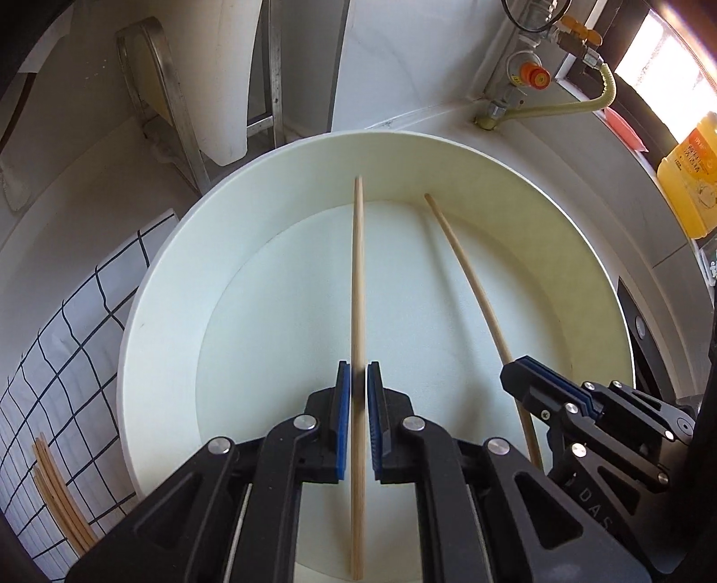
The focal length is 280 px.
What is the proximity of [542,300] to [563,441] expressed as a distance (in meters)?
0.14

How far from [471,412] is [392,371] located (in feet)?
0.18

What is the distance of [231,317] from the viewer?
0.14 m

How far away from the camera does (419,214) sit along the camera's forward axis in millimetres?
191

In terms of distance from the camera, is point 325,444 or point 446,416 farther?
point 446,416

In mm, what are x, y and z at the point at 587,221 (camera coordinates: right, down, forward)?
(350, -121, 295)

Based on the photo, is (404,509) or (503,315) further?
(503,315)

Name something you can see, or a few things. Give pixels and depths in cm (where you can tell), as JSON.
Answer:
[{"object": "yellow bottle", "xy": [690, 175]}, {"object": "big white round basin", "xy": [148, 287], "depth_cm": 8.7}, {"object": "metal rack", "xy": [179, 117], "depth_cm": 10.7}, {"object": "checked cloth", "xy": [67, 337]}, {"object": "wooden chopstick", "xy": [357, 278], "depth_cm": 14.8}]

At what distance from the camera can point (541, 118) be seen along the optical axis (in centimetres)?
26.3

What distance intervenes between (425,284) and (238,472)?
14.6 cm

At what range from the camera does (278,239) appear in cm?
16.6

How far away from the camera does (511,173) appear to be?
6.04 inches

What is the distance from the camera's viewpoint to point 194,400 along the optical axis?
12.3 centimetres

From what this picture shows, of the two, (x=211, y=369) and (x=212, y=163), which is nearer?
(x=211, y=369)

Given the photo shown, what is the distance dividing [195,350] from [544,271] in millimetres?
249

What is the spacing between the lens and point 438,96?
0.23m

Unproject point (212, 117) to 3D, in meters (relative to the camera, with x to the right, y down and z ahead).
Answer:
(-0.075, -0.094, 0.103)

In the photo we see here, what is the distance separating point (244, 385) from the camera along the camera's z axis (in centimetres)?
13.2
